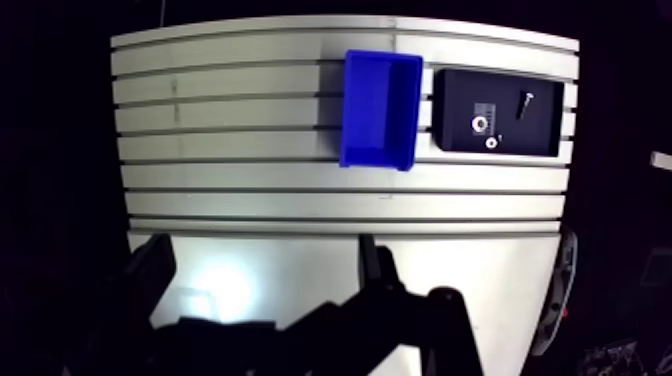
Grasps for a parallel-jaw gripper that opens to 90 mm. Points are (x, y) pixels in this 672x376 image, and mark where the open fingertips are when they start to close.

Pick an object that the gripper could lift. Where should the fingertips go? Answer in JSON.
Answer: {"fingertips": [[430, 117], [456, 111]]}

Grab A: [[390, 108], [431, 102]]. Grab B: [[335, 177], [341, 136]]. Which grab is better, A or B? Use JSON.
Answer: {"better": "A", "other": "finger_hits_object"}

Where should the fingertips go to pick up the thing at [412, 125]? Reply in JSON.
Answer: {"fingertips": [[384, 68], [388, 46]]}

